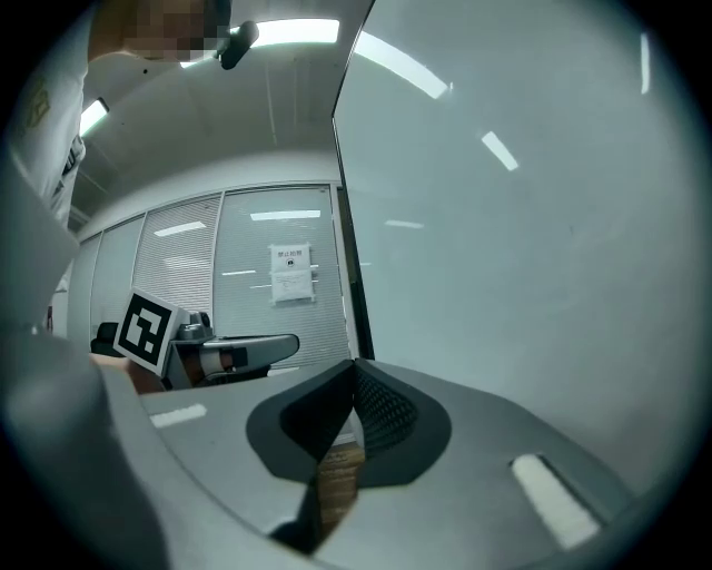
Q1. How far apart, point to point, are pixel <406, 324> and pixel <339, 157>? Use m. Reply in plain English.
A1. The 3D distance between pixel <406, 324> and pixel <339, 157> comes to 0.410 meters.

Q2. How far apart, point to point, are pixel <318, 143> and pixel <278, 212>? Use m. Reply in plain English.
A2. The 3D distance between pixel <318, 143> and pixel <278, 212> comes to 1.035 meters.

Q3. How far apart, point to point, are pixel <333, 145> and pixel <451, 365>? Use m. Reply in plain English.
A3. The 3D distance between pixel <333, 145> and pixel <451, 365> comes to 2.243 meters.

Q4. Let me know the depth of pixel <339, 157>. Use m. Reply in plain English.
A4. The distance between the lens and pixel <339, 157> is 0.360 meters.

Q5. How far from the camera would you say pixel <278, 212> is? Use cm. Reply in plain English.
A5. The distance from the camera to pixel <278, 212> is 134.5 centimeters.

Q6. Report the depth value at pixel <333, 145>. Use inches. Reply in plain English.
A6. The distance between the lens and pixel <333, 145> is 63.4 inches.

